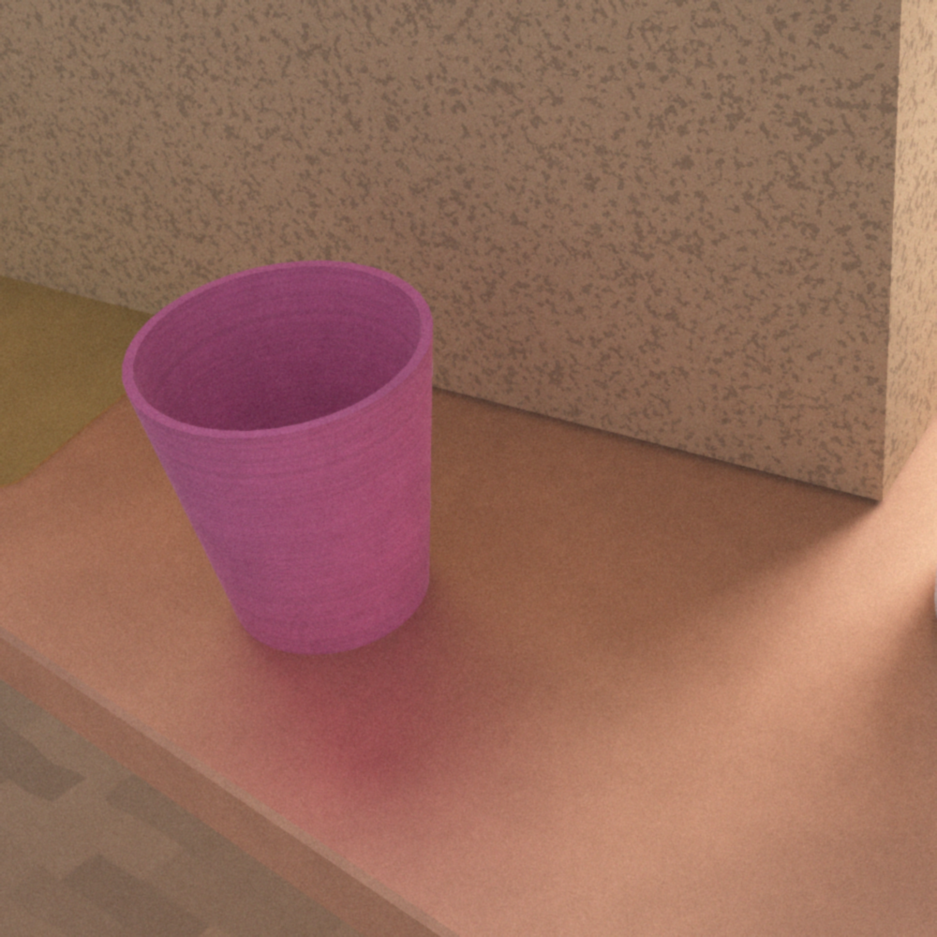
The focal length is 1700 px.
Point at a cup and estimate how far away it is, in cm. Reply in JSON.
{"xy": [310, 490], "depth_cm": 43.9}
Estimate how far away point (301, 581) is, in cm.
46.4
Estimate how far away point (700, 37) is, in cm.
44.9
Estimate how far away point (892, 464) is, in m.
0.509
